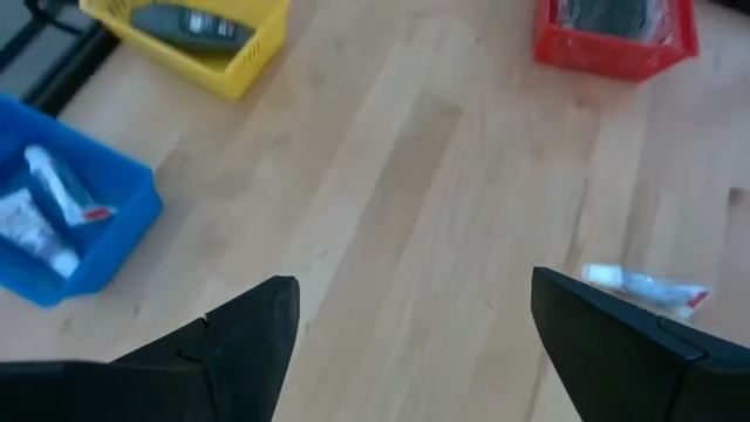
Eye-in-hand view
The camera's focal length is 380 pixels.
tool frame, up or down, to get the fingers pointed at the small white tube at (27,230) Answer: The gripper should go down.
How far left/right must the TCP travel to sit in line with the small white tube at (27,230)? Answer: Best guess: 29 cm left.
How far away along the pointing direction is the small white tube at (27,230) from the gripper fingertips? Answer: 18 cm or so.
